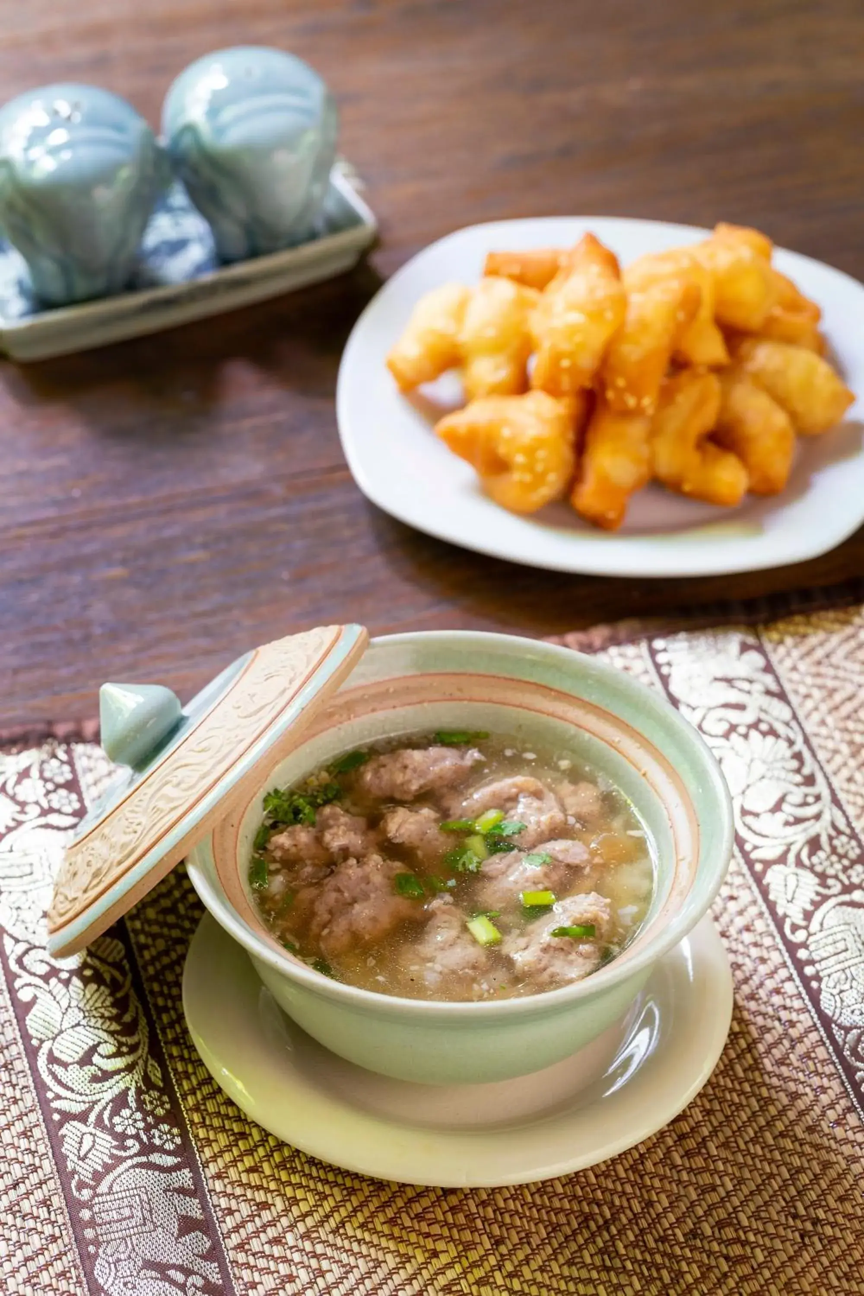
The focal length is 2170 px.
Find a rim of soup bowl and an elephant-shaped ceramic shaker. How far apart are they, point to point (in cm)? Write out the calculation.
Rim of soup bowl: at (540, 999), depth ≈ 50.2 cm
Elephant-shaped ceramic shaker: at (253, 147), depth ≈ 82.1 cm
Offset in the image plane ≈ 28.6 cm
Depth offset = 82.1 - 50.2 = 31.9 cm
Total distance = √(offset in the image plane² + depth offset²) = √(28.6² + 31.9²) = 42.8 cm
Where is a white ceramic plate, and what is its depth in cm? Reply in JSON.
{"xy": [462, 1116], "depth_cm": 54.7}
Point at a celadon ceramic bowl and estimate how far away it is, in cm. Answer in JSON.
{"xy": [534, 717], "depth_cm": 59.4}
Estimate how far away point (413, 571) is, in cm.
74.6
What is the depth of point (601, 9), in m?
1.07
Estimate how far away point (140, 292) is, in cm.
84.6
